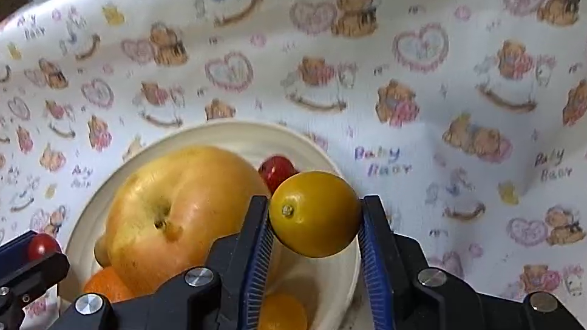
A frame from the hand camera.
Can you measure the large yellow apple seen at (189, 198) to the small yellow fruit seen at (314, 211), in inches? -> The direct distance between the large yellow apple seen at (189, 198) and the small yellow fruit seen at (314, 211) works out to 2.5 inches.
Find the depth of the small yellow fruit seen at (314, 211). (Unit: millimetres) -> The depth of the small yellow fruit seen at (314, 211) is 103 millimetres.
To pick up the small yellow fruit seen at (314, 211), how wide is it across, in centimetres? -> A grasp on the small yellow fruit seen at (314, 211) requires a jaw opening of about 2.7 centimetres.
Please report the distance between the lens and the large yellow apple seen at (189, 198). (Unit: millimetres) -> The range from the camera to the large yellow apple seen at (189, 198) is 143 millimetres.
